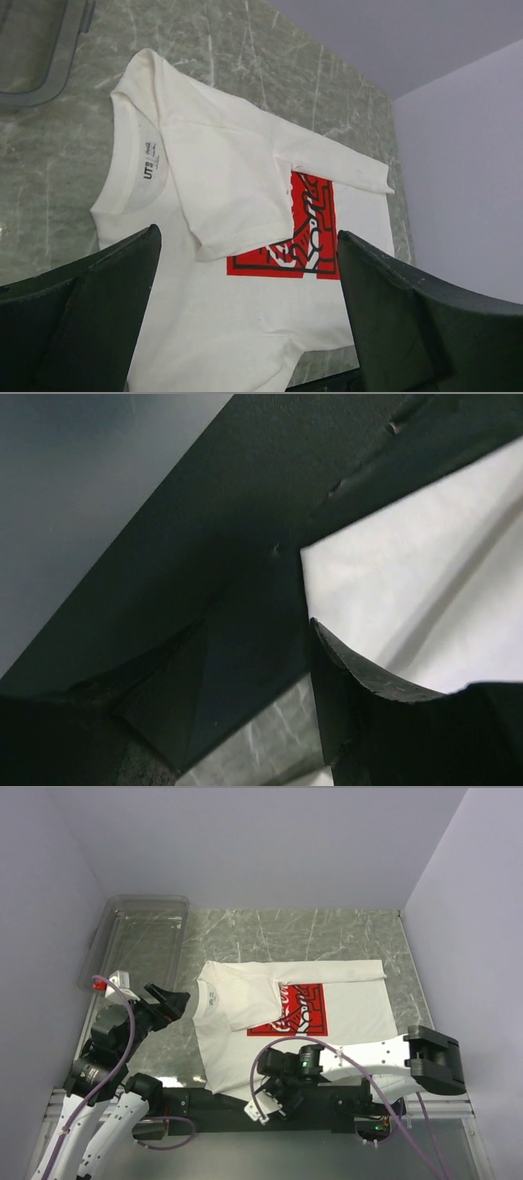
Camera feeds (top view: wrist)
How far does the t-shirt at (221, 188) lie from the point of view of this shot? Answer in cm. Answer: 45.2
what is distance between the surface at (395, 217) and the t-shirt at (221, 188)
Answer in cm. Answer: 53.3
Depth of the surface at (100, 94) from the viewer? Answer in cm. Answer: 37.5
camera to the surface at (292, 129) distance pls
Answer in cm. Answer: 60.0
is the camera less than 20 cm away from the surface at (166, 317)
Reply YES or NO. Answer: NO.
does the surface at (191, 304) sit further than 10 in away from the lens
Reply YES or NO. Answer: YES.
